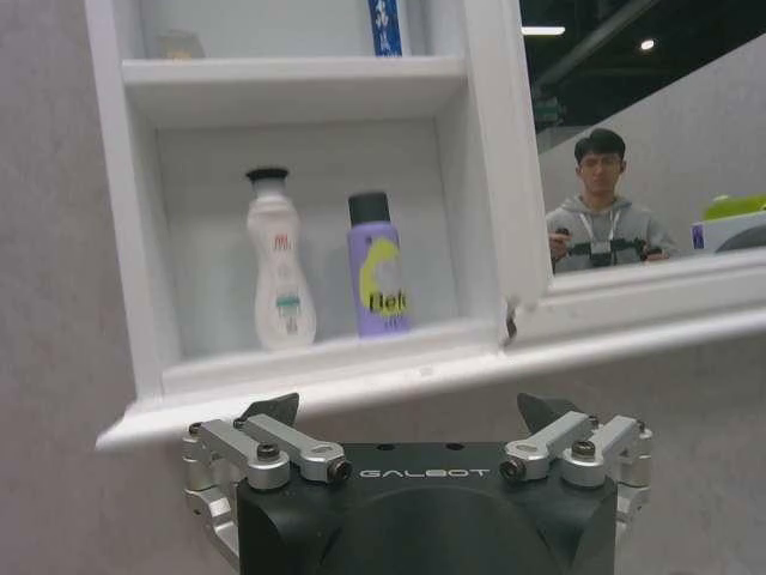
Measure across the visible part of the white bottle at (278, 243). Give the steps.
Actual span ≈ 15.0 cm
Edges: (273, 168), (287, 346)
Span in the image = √((287 - 273)² + (346 - 168)²) = 179 px
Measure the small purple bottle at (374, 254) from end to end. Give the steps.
Actual span ≈ 12.3 cm
Edges: (367, 192), (384, 333)
Span in the image = √((384 - 367)² + (333 - 192)²) = 142 px
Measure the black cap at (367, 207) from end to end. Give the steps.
Actual span ≈ 3.3 cm
Edges: (350, 210), (387, 205)
Span in the image = √((387 - 350)² + (210 - 205)²) = 37 px
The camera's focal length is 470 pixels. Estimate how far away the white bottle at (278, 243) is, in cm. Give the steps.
Distance from the camera = focal length × actual span / span in the image = 470 × 15.0 / 179 = 39.4 cm
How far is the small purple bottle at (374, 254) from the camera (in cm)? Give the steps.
Distance from the camera = focal length × actual span / span in the image = 470 × 12.3 / 142 = 40.7 cm
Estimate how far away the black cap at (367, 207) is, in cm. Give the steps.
Distance from the camera = focal length × actual span / span in the image = 470 × 3.3 / 37 = 41.9 cm
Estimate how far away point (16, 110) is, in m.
0.40
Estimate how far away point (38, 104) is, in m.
0.41
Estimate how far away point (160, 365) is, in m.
0.34
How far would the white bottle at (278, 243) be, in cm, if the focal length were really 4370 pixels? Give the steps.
Distance from the camera = focal length × actual span / span in the image = 4370 × 15.0 / 179 = 366.2 cm
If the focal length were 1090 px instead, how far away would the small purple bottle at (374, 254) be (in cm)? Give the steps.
Distance from the camera = focal length × actual span / span in the image = 1090 × 12.3 / 142 = 94.4 cm
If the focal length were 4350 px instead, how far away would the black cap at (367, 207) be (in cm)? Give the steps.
Distance from the camera = focal length × actual span / span in the image = 4350 × 3.3 / 37 = 388.0 cm
